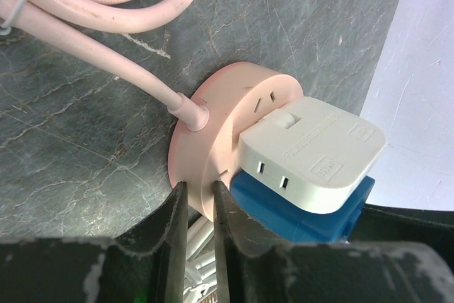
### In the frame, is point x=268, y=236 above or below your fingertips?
below

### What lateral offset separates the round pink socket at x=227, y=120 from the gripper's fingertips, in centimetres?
1.4 cm right

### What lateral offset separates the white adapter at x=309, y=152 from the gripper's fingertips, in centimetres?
5.2 cm right

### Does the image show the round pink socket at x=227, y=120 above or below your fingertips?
above

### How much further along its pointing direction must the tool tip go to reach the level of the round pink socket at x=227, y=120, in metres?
approx. 0.015 m

